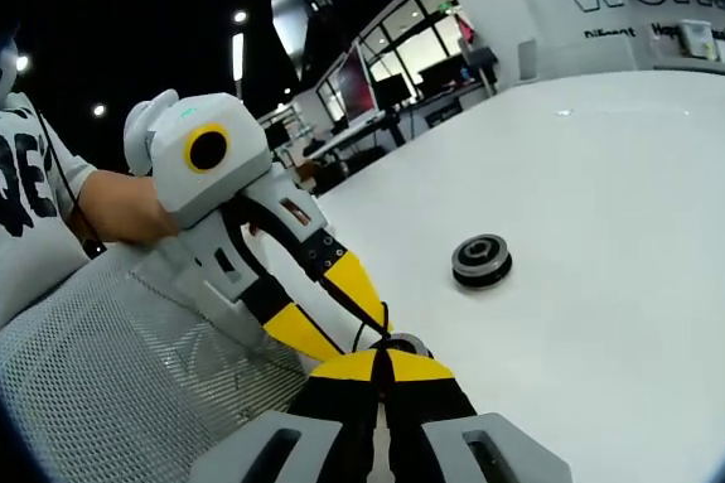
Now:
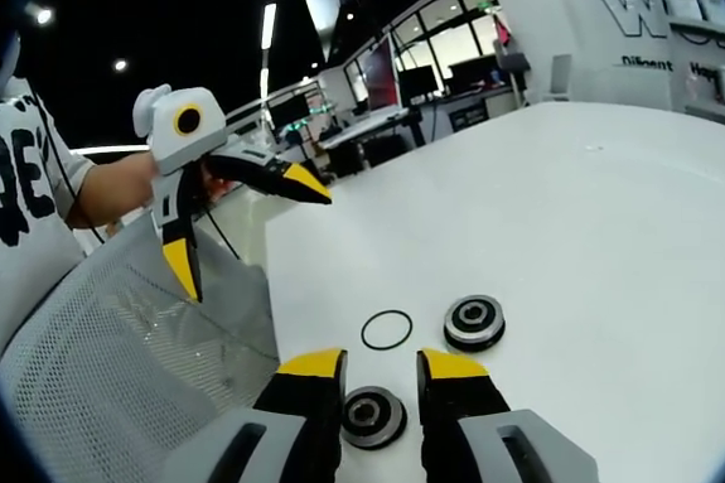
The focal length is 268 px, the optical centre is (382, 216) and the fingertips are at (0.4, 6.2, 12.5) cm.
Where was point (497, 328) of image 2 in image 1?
[503, 259]
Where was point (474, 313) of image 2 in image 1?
[479, 248]
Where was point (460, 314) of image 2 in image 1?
[466, 252]
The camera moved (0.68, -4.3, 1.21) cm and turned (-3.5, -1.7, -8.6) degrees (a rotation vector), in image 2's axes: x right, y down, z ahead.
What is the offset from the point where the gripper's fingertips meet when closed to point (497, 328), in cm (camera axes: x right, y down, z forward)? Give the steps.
Match in image 1: (503, 259)
Lens distortion: too large to triangulate
Depth ≈ 15.3 cm
Right of the camera ≈ 7.5 cm
Down from the camera ≈ 7.3 cm
From the fingertips = (right, down, depth) − fingertips = (7.5, 7.3, 15.3) − (0.4, 6.2, 12.5) = (7.1, 1.1, 2.8) cm
Between the fingers? no
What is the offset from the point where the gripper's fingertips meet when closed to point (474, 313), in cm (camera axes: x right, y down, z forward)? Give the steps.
Match in image 1: (479, 248)
Lens distortion: too large to triangulate
Depth ≈ 16.9 cm
Right of the camera ≈ 6.4 cm
Down from the camera ≈ 6.7 cm
From the fingertips = (right, down, depth) − fingertips = (6.4, 6.7, 16.9) − (0.4, 6.2, 12.5) = (6.0, 0.5, 4.4) cm
Between the fingers? no
